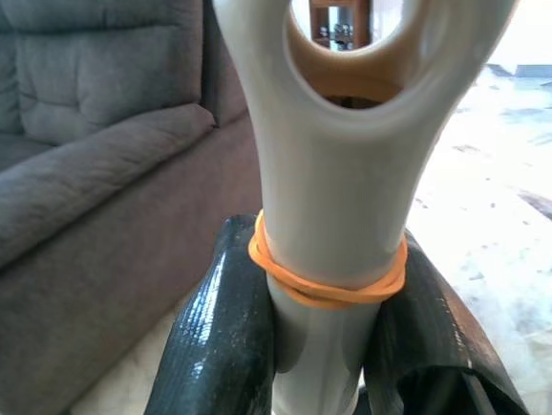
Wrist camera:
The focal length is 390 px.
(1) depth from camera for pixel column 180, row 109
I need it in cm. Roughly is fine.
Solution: 88 centimetres, roughly.
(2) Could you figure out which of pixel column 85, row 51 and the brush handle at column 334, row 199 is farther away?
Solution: That would be pixel column 85, row 51.
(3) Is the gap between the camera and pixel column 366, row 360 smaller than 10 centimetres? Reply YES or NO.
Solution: YES
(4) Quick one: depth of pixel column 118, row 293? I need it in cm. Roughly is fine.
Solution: About 82 centimetres.
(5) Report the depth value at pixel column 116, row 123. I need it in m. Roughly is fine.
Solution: Estimated at 0.91 metres.
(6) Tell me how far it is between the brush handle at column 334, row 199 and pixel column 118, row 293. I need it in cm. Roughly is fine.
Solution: Straight line: 84 centimetres.
